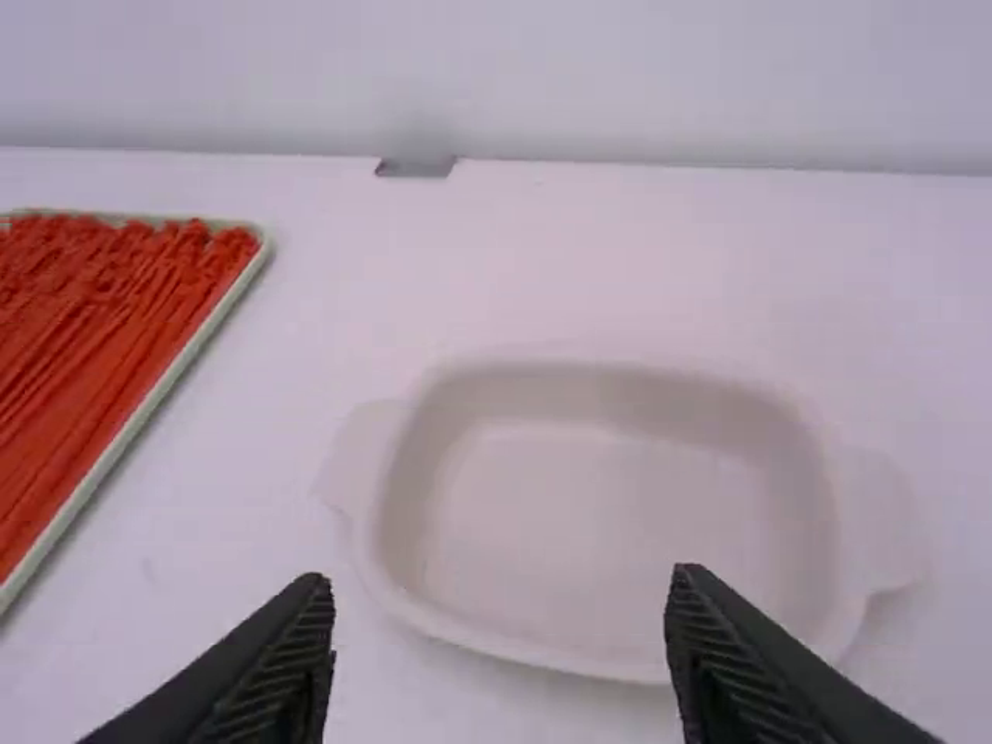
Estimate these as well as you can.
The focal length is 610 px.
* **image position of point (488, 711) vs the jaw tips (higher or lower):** lower
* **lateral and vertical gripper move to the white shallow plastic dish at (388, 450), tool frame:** left 0.05 metres, down 0.07 metres
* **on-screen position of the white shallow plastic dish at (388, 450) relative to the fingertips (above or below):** above
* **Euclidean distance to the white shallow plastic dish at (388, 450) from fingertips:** 0.18 metres
